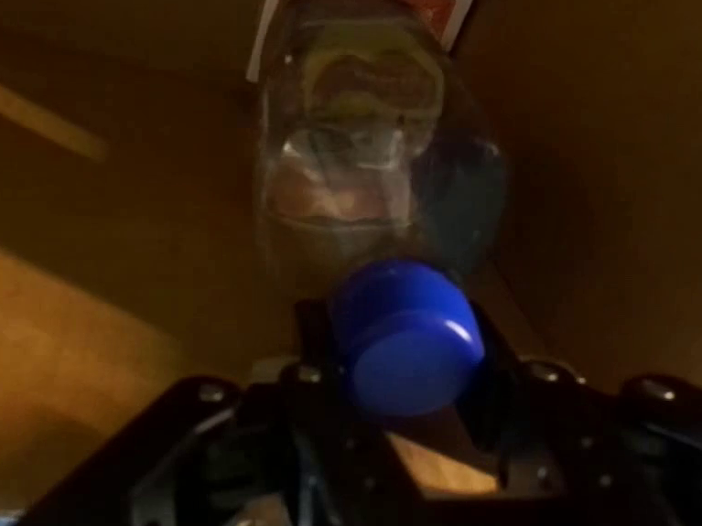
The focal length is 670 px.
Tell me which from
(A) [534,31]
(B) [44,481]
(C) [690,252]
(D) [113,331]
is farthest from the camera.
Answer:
(A) [534,31]

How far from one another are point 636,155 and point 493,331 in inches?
3.32

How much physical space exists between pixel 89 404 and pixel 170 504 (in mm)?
50

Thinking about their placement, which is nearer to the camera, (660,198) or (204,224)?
(660,198)

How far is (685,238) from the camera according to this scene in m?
0.183

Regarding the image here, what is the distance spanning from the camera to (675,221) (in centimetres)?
18.7

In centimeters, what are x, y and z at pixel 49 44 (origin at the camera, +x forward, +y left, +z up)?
(29.7, 13.8, 10.1)

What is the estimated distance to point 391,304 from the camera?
0.456ft

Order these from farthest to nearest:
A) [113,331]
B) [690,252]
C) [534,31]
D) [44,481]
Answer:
[534,31] > [690,252] > [113,331] > [44,481]

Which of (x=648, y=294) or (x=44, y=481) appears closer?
(x=44, y=481)

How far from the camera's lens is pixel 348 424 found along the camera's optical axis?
0.104 metres

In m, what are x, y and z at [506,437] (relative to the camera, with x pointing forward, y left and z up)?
(0.135, -0.030, -0.034)

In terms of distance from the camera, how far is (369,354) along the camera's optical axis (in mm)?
137

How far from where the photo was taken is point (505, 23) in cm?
28.8

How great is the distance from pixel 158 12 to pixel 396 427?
0.769ft

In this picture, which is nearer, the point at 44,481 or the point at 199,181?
the point at 44,481

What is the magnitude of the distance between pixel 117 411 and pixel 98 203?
8.9 centimetres

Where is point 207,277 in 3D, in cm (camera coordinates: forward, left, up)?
(19.5, 4.3, -0.4)

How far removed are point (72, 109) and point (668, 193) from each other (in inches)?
8.09

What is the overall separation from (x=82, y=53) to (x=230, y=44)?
2.70 inches

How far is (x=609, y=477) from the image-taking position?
3.77 inches

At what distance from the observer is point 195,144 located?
26.7 cm

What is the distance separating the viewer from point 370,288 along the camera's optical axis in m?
0.145
